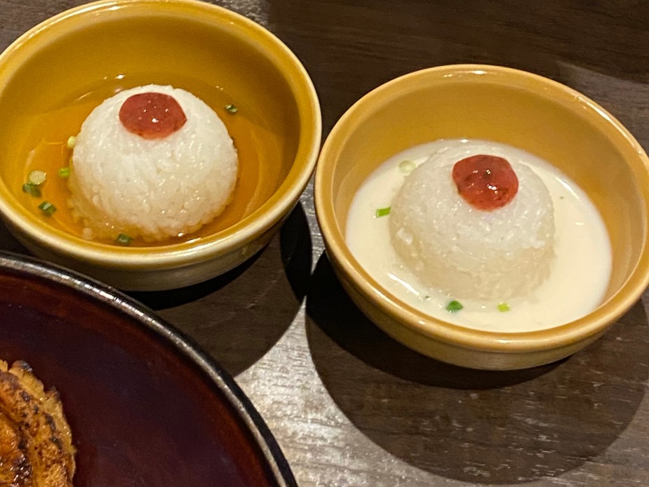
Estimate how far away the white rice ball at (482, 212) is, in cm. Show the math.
Edges: (389, 223), (555, 223)
True span ~ 6.0 cm
Apparent span = 555 - 389 = 166 px
Focal length ~ 1270 px
Depth = focal length * true span / apparent span = 1270 * 6.0 / 166 = 45.9 cm
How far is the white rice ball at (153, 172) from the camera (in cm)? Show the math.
Edges: (69, 165), (237, 165)
True span ~ 6.3 cm
Apparent span = 237 - 69 = 168 px
Depth = focal length * true span / apparent span = 1270 * 6.3 / 168 = 47.6 cm
